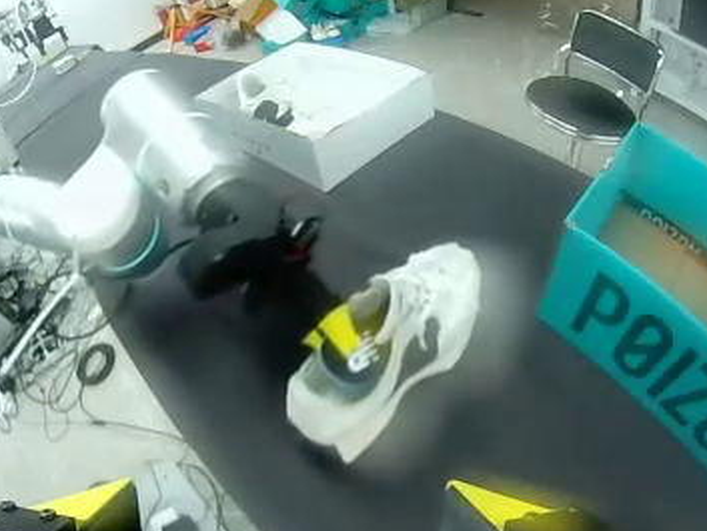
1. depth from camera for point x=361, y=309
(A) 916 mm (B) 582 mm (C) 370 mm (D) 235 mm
(C)
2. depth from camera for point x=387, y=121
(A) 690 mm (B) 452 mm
(A)
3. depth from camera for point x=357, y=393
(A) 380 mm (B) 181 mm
(A)
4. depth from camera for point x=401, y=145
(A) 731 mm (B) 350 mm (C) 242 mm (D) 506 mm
(A)
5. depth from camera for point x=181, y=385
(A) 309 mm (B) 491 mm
(B)
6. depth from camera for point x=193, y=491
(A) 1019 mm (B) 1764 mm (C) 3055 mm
(A)
